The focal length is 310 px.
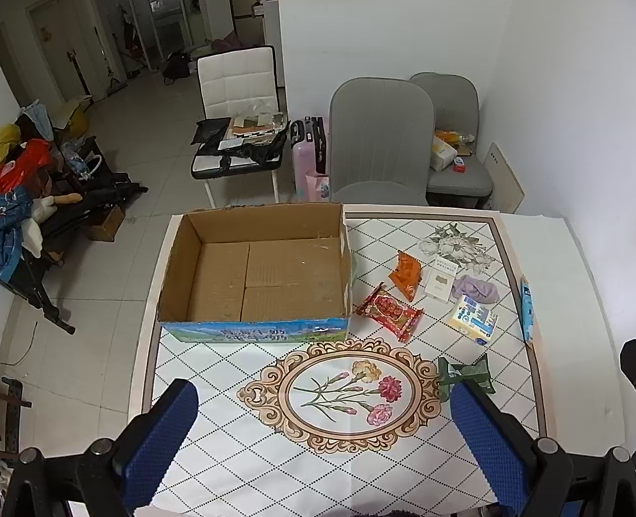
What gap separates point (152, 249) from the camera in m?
1.603

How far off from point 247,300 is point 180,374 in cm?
20.5

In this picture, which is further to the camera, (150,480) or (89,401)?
(89,401)

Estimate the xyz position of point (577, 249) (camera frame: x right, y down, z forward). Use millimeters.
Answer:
(778, -54, 677)

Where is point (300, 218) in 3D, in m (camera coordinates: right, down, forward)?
(-0.037, -0.084, 0.636)

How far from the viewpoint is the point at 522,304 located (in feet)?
1.871

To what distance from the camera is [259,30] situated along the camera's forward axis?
2.981 metres

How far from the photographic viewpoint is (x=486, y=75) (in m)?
1.127

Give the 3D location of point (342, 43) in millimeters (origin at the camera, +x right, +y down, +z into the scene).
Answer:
(101, -964, 1118)

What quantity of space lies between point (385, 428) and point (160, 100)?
12.075ft

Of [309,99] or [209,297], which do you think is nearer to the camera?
[209,297]

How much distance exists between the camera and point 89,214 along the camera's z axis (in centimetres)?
157.6

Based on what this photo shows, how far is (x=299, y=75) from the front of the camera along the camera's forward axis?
126.2cm

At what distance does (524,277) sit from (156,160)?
245.9 centimetres

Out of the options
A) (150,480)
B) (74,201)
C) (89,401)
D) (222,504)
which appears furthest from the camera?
(74,201)

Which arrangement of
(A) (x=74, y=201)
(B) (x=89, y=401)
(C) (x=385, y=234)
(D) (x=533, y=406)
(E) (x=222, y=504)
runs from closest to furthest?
(E) (x=222, y=504) < (D) (x=533, y=406) < (C) (x=385, y=234) < (B) (x=89, y=401) < (A) (x=74, y=201)

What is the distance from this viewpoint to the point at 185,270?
59.8cm

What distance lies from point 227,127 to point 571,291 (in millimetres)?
1594

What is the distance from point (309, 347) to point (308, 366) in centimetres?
3.7

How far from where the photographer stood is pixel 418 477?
0.410 metres

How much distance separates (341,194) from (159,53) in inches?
166.87

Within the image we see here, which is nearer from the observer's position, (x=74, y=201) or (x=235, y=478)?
(x=235, y=478)

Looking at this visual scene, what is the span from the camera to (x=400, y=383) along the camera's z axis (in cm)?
50.9
